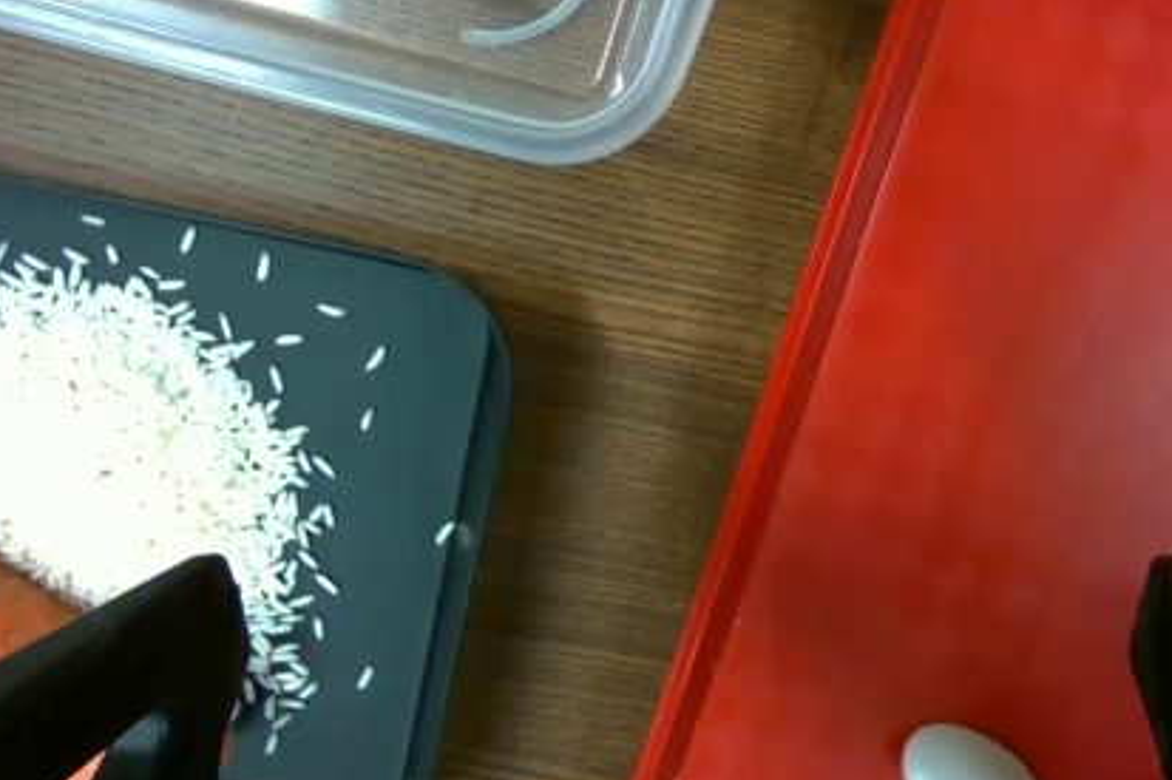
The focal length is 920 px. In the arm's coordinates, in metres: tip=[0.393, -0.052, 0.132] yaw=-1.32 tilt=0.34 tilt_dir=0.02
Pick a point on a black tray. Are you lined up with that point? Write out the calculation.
Black tray: pixel (415, 466)
Going straight down, the gripper lands at: (649, 339)
Gap right in the picture: about -0.060 m
Gap up in the picture: about -0.031 m
Picture right, in the arm's axes = (cos(yaw), sin(yaw)) = (cos(-1.32), sin(-1.32)) = (0.248, -0.969)
Picture up, in the arm's axes = (-sin(yaw), cos(yaw)) = (0.969, 0.248)
Move = gap right * picture right + gap up * picture up = -0.060 * (0.248, -0.969) + (-0.031) * (0.969, 0.248) = (-0.045, 0.050) m
Goal = tip + move = (0.393, -0.052) + (-0.045, 0.050) = (0.348, -0.002) m
Length of the move = sqrt((-0.045)^2 + 0.050^2) = 0.067 m
Lined up (within 0.02 m)? 0.067 >= 0.02, so no
